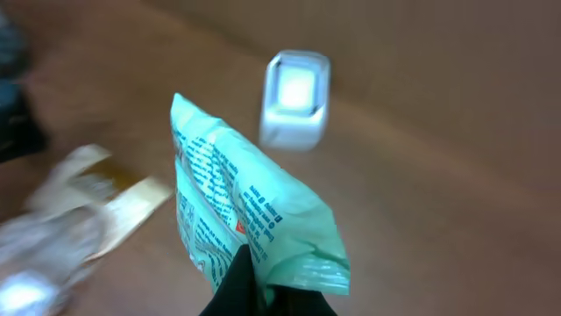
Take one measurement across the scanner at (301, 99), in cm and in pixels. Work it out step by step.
True span ≈ 10.0 cm
Opposite edges: (263, 97), (329, 102)
Span in pixels = √((329 − 263)² + (102 − 97)²) = 66 px
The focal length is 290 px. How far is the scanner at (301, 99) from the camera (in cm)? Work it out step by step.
Distance = focal length × true span / span in pixels = 290 × 10.0 / 66 = 43.9 cm
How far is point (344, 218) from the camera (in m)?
0.42
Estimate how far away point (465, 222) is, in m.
0.44
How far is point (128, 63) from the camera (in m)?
0.51
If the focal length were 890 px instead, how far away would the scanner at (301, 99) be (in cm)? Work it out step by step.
Distance = focal length × true span / span in pixels = 890 × 10.0 / 66 = 134.8 cm
